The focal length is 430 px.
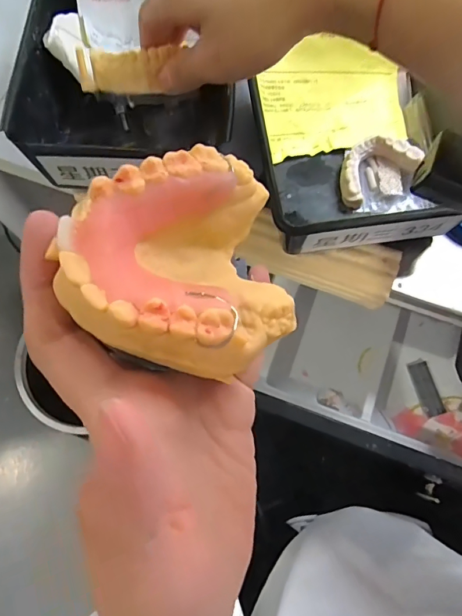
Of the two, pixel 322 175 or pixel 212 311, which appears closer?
pixel 212 311

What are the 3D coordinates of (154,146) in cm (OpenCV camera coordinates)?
(-6.6, -13.9, 37.1)

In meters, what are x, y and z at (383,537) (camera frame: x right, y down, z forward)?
(0.137, 0.206, 0.387)

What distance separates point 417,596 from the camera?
33.5cm

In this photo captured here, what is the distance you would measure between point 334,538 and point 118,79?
15.39 inches

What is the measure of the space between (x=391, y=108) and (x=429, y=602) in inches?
15.59

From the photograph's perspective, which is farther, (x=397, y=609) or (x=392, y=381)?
(x=392, y=381)

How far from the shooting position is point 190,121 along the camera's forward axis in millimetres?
380

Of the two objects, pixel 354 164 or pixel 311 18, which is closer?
pixel 311 18

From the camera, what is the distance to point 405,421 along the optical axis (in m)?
0.476

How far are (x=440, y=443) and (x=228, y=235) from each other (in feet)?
1.421

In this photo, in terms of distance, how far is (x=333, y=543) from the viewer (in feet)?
1.178

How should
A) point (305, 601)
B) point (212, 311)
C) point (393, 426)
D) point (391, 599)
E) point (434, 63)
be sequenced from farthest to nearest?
point (393, 426)
point (391, 599)
point (305, 601)
point (434, 63)
point (212, 311)

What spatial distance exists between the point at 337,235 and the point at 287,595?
0.834ft

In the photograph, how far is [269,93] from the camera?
13.52 inches

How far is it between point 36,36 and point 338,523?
46.9 cm

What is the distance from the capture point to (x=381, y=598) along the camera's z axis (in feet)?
1.076

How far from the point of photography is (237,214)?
148mm

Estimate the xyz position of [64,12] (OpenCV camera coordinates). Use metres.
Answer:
(-0.131, -0.232, 0.339)

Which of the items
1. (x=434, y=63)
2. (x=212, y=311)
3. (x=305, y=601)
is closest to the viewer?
(x=212, y=311)

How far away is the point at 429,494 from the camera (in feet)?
1.420

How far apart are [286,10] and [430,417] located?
42.7 cm

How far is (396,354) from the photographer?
489mm
